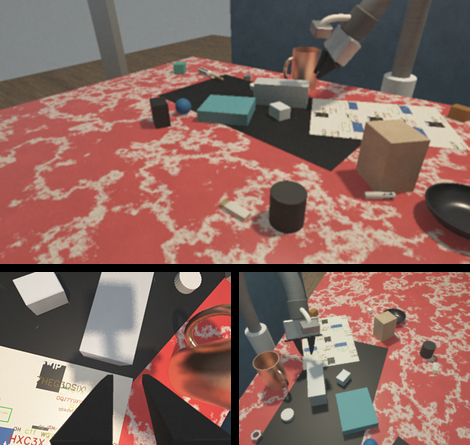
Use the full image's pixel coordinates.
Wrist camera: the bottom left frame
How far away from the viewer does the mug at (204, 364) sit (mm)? About 131 millimeters
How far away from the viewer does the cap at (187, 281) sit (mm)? About 194 millimeters
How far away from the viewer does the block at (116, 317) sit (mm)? About 124 millimeters
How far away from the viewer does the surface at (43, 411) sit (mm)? About 159 millimeters
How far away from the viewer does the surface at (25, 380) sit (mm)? About 158 millimeters
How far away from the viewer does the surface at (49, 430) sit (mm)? About 158 millimeters
